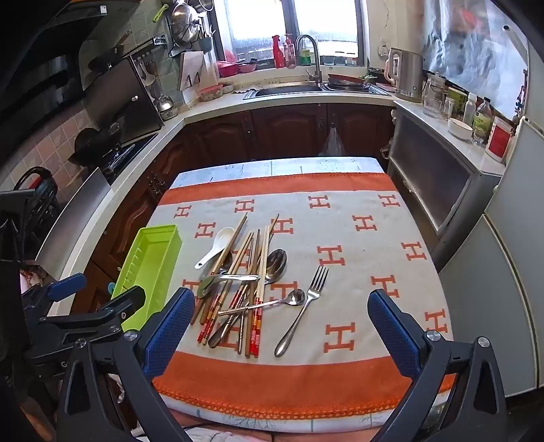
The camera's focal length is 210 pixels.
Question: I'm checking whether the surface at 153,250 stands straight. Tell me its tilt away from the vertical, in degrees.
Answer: About 87 degrees.

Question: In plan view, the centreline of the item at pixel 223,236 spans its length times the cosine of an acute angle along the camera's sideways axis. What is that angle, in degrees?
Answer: About 65 degrees.

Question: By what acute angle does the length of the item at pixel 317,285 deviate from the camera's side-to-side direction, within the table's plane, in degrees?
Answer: About 60 degrees.

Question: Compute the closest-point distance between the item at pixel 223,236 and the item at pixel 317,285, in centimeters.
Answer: About 19 centimetres.

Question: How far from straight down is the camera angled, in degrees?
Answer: About 45 degrees.

